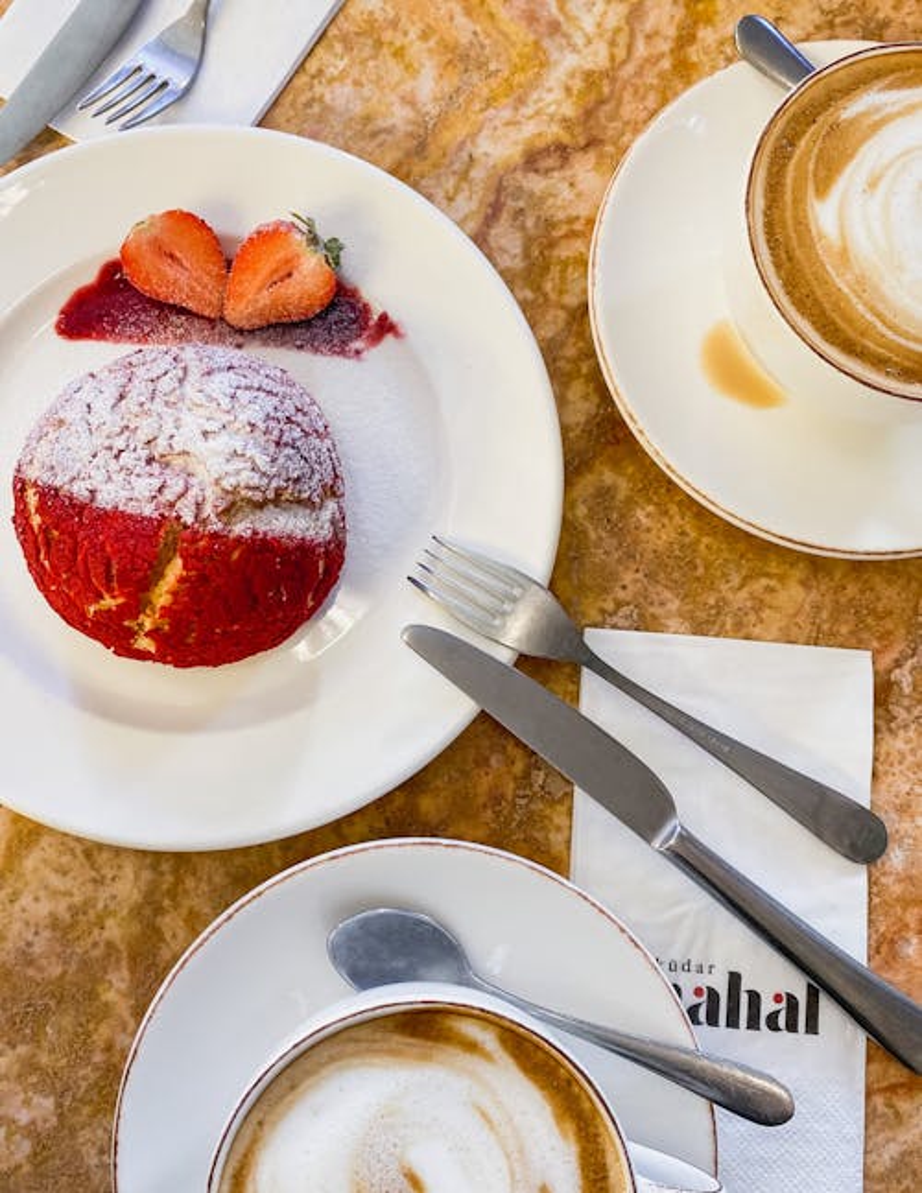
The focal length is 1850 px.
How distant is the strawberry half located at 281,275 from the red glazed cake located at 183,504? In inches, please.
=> ~3.3 in
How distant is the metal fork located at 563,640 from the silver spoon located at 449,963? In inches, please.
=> ~4.1 in
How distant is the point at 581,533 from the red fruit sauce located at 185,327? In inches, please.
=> ~5.6 in
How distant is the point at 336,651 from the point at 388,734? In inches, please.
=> ~1.3 in
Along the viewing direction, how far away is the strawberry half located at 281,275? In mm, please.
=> ~572 mm
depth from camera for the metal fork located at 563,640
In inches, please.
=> ~22.6 in
